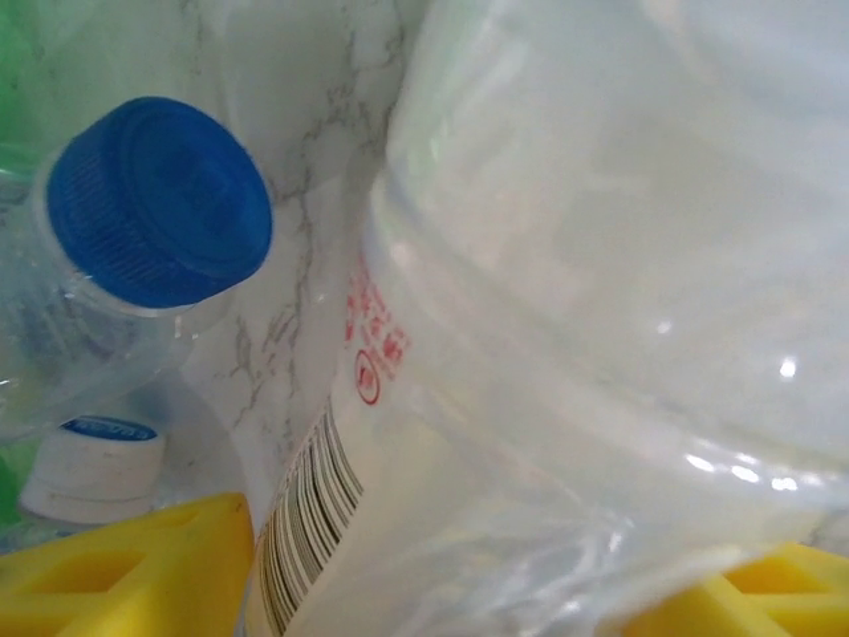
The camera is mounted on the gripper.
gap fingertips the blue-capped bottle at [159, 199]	69 mm.
